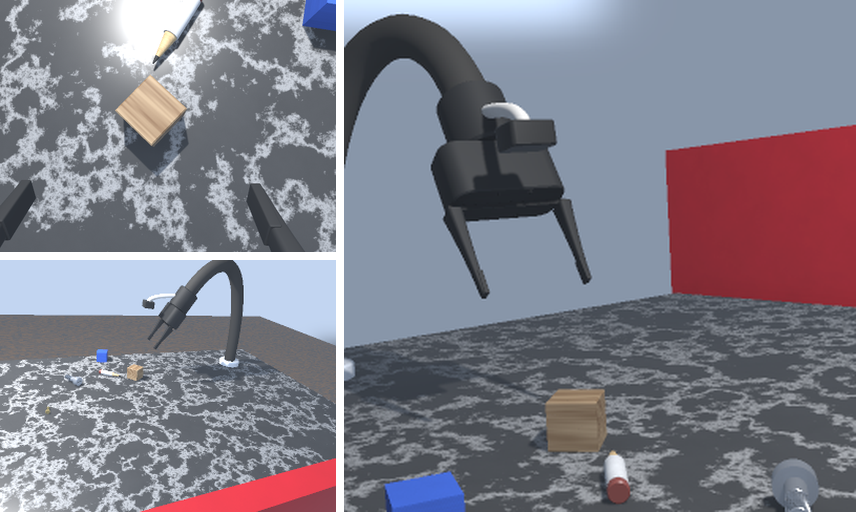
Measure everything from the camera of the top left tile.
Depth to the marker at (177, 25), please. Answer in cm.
Around 25.7 centimeters
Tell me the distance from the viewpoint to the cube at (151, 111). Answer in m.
Around 0.220 meters
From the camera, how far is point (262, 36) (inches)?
Around 10.8 inches
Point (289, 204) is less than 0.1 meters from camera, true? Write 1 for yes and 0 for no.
0
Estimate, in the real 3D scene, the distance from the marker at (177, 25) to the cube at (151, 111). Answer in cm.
Around 9.8 centimeters
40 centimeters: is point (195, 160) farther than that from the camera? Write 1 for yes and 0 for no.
0
